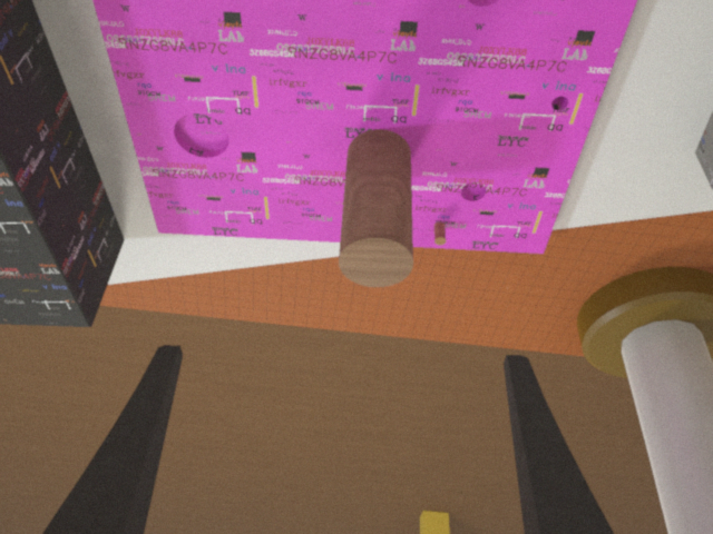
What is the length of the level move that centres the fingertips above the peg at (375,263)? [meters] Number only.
0.067

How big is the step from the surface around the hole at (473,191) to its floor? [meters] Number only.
0.004

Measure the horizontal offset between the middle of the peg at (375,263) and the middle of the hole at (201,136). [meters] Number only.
0.082

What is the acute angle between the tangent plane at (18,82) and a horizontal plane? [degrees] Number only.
90

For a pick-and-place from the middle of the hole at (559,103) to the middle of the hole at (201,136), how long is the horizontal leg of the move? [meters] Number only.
0.159

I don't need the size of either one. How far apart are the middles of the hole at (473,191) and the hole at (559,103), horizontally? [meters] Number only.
0.060

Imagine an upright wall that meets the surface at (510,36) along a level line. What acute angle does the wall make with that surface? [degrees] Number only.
90

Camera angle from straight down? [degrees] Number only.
49

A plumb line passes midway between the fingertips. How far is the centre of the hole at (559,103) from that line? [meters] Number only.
0.091

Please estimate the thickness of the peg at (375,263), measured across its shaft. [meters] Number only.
0.030

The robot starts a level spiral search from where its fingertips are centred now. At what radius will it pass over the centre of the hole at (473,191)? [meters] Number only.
0.103

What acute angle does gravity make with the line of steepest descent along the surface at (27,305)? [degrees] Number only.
90

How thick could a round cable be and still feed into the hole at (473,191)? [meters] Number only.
0.012

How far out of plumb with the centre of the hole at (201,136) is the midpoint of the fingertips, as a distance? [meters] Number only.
0.094

